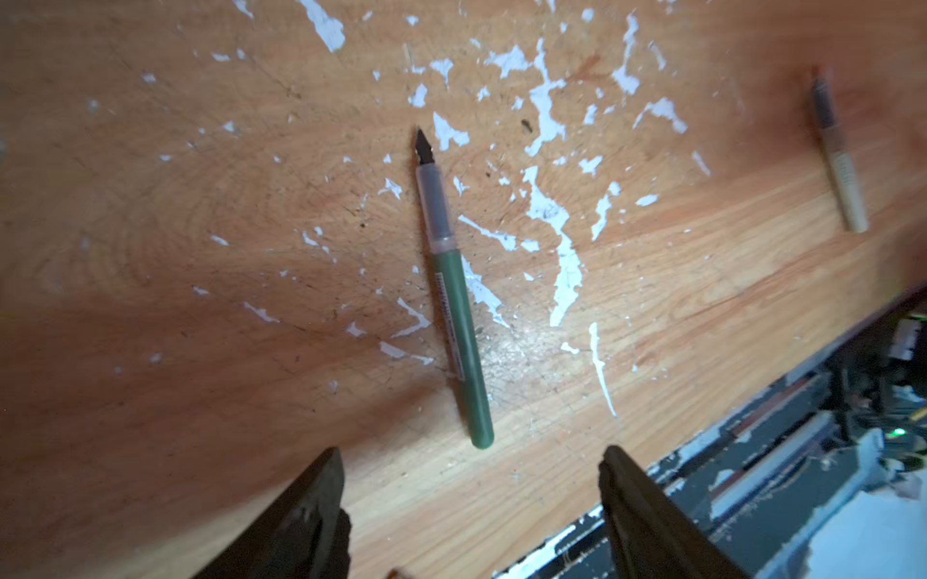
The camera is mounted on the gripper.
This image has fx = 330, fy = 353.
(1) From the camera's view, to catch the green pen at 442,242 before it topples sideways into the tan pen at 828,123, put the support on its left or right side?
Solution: right
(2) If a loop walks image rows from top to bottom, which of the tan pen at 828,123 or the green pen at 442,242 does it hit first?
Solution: the tan pen
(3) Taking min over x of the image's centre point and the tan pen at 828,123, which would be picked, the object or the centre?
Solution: the centre
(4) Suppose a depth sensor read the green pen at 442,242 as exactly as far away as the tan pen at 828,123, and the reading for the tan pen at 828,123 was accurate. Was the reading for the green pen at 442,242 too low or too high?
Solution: too high
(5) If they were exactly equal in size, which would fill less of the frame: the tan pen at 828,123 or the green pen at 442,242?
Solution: the tan pen
